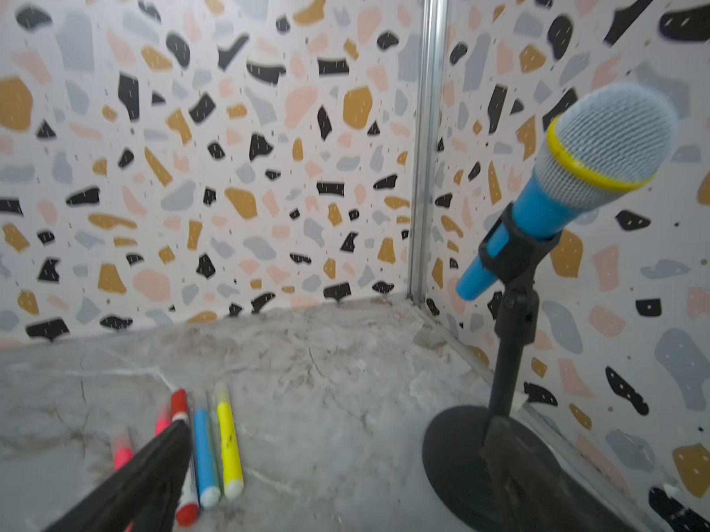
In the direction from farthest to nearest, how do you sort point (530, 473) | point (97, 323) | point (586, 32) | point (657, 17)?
point (97, 323) → point (586, 32) → point (657, 17) → point (530, 473)

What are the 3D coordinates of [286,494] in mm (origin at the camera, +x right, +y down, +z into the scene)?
(-58, 179, 249)

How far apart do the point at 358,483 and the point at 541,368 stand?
273 mm

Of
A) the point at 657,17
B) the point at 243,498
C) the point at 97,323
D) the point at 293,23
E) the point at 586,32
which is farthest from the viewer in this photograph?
the point at 97,323

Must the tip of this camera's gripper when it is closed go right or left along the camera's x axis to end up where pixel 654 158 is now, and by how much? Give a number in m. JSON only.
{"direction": "right", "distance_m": 0.138}

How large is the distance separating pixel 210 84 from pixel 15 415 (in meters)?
0.466

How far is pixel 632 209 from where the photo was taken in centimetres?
29.1

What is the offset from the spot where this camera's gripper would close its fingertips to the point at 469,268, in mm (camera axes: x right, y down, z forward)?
(104, -48, 171)

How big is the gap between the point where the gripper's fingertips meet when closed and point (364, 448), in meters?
0.226

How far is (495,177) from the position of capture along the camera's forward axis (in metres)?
0.439

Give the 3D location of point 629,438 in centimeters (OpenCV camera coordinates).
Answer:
(26.3, 15.5, 30.2)

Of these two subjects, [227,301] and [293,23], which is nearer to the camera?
[293,23]

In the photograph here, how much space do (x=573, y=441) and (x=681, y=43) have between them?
0.369 m

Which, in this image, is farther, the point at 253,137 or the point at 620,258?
the point at 253,137

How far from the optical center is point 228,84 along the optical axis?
456mm

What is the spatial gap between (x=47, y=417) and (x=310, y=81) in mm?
546

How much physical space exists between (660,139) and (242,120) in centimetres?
49.3

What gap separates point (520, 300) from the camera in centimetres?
21.4

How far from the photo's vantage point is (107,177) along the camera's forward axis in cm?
44.1

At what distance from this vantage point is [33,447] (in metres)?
0.279

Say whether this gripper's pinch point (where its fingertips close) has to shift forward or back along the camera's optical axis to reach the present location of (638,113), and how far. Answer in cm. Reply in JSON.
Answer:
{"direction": "forward", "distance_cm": 4.1}

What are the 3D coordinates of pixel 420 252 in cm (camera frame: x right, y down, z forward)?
(12.8, -2.7, 60.5)

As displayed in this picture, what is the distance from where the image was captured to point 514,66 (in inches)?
15.76

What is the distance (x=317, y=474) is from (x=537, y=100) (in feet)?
1.494

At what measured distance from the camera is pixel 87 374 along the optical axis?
379 mm

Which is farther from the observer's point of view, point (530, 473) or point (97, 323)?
point (97, 323)

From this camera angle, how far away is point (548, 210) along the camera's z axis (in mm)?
179
